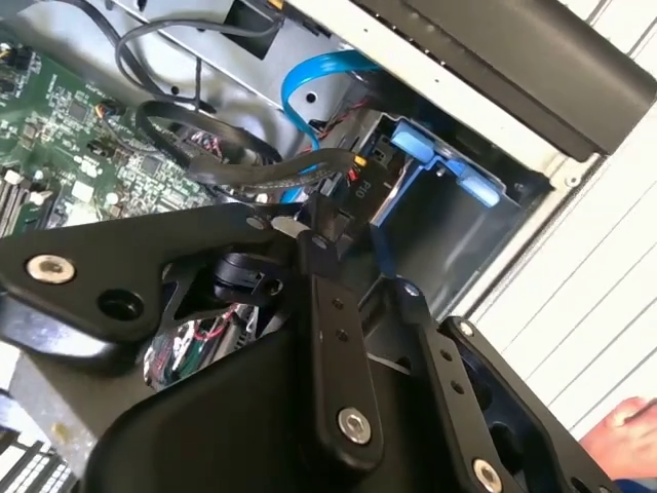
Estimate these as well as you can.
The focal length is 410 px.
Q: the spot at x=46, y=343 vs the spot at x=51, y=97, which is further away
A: the spot at x=51, y=97
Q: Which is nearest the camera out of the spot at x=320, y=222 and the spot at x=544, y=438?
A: the spot at x=544, y=438
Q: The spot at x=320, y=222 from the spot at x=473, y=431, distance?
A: around 8.2 cm
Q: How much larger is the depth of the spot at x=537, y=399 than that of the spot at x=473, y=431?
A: around 2.5 cm
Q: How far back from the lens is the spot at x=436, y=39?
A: around 13.0 cm
